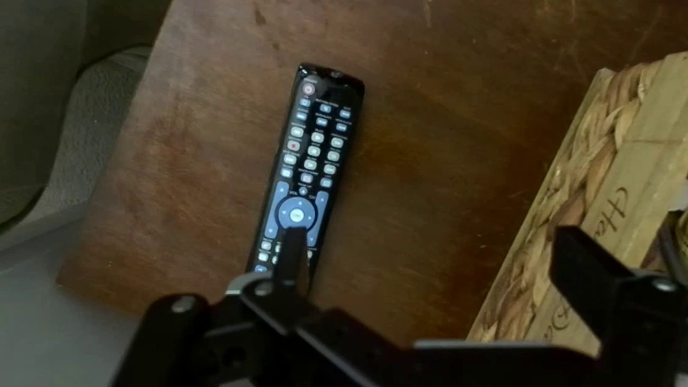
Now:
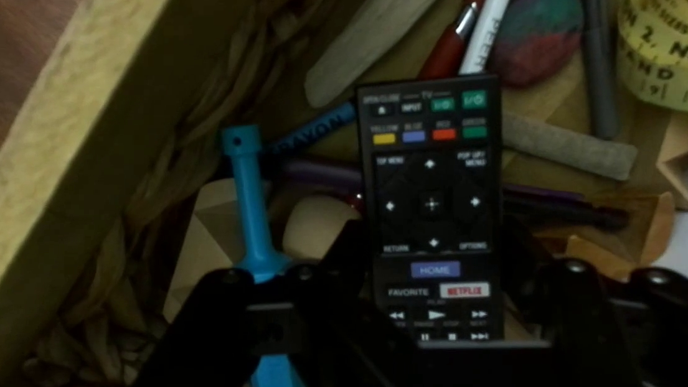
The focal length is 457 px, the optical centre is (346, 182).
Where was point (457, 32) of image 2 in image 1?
hidden
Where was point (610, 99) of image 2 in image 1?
[684, 269]
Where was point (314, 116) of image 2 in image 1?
hidden
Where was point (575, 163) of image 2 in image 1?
hidden
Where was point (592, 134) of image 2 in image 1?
hidden
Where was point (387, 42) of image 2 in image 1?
hidden
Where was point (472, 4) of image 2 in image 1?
hidden
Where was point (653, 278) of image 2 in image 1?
on the gripper
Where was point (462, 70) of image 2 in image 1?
hidden
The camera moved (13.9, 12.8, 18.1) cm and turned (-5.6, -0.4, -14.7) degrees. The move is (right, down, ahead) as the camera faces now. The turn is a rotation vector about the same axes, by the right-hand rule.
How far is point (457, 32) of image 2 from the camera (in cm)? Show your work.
In image 1: hidden, so can't triangulate
Depth ≈ 17.3 cm
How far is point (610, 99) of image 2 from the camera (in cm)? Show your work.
In image 1: (684, 269)
Lens distortion: small
Without the rotation = (684, 269) rotated by (5.6, 0.4, 14.7) degrees = (654, 306)
Parallax in y = 306 - 99 = 207 px
Pixels from centre = 306 - 182 = 124 px
Depth = (focal length × move down - pixels from centre × move ahead) / parallax = (457 × 12.8 - 124 × 18.1) / 207 = (5849.6 - 2244.4) / 207 = 3605.2 / 207 = 17.4 cm
